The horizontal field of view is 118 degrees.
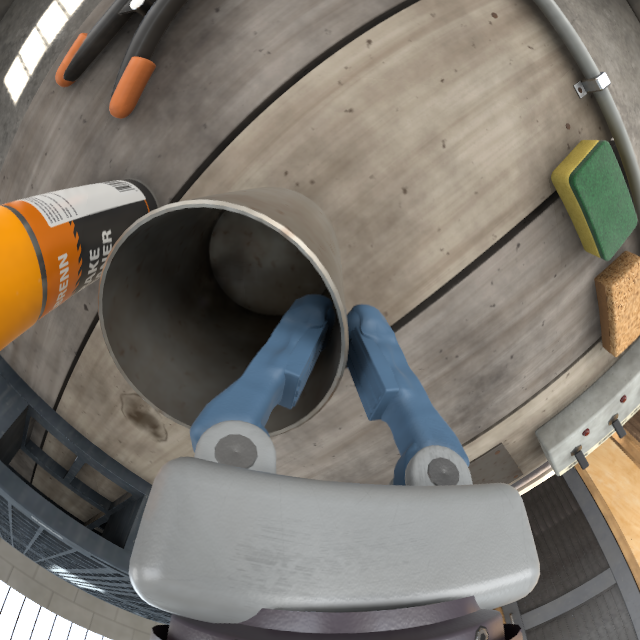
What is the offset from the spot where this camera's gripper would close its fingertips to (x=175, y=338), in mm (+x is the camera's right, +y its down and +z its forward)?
(-75, 8, 13)

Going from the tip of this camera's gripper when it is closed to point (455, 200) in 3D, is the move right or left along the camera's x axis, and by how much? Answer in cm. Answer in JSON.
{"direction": "right", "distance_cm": 9.7}

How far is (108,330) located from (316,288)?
129 mm

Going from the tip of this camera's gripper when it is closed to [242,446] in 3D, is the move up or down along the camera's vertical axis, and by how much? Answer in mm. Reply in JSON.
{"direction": "down", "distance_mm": 27}

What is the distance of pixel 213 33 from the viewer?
147 mm

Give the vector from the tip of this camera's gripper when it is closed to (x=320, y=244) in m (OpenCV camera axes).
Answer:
(-0.006, -0.024, -0.028)

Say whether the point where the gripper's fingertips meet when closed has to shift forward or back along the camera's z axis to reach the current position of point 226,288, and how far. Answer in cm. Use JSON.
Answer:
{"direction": "forward", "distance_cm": 7.6}

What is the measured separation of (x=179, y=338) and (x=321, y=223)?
0.280 feet

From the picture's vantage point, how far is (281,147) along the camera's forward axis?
192mm

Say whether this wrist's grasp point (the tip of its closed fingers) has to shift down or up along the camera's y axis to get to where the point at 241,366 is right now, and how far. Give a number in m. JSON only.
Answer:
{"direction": "down", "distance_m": 0.023}

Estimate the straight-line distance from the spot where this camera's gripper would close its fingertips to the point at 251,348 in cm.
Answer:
6.4

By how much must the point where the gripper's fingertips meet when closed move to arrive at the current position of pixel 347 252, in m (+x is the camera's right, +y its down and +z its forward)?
(0.014, -0.051, 0.105)

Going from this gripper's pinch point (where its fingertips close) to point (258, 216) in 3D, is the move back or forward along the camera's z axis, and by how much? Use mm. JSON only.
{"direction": "back", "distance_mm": 49}

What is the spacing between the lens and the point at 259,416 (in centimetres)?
7.4

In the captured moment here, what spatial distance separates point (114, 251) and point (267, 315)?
0.430ft

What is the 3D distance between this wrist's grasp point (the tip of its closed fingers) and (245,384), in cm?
5.3

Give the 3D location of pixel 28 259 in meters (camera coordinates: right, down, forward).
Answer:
(-0.123, -0.026, 0.088)

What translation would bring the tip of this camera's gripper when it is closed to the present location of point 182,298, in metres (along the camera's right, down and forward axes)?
(-0.078, -0.012, 0.029)

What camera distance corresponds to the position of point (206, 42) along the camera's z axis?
0.494ft

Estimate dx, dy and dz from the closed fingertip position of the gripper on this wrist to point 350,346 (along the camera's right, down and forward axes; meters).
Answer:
(0.005, 0.009, -0.012)
